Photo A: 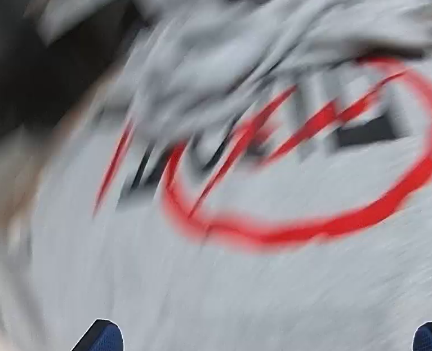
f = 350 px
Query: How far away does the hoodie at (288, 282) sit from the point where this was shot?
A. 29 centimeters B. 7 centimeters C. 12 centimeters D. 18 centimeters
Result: D
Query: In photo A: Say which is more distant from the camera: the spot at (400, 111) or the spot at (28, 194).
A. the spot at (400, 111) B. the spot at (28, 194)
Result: B
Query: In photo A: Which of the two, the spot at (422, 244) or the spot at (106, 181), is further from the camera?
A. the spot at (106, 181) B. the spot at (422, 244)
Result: A
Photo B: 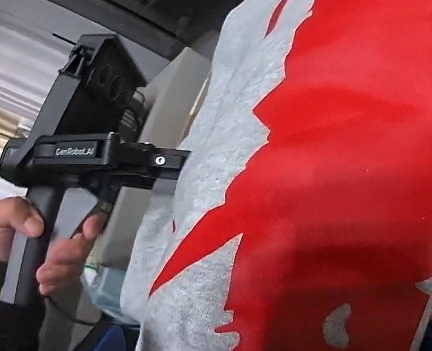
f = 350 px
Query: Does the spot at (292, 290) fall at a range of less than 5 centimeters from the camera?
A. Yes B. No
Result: B
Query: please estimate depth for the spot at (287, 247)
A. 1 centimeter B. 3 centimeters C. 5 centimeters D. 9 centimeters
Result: D
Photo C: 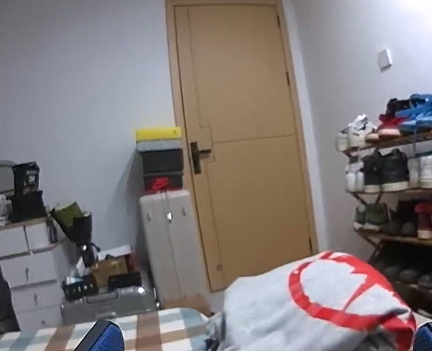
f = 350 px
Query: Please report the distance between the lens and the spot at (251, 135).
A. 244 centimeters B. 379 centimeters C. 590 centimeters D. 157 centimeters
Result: A
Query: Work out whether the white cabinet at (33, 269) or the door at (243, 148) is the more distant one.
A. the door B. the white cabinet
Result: A
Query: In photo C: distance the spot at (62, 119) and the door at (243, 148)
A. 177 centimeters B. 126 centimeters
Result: B
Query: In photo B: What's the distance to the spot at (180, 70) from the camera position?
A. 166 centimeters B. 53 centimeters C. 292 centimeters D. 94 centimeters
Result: B
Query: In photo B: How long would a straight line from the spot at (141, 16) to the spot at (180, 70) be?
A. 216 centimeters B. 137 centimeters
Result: A
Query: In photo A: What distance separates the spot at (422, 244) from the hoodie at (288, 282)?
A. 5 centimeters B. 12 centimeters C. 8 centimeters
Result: C
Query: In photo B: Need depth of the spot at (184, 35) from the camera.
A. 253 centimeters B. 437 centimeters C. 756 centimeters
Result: A
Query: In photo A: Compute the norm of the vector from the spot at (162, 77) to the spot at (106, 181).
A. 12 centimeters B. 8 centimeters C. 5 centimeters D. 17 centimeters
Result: A
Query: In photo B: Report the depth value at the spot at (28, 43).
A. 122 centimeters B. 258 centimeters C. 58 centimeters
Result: B
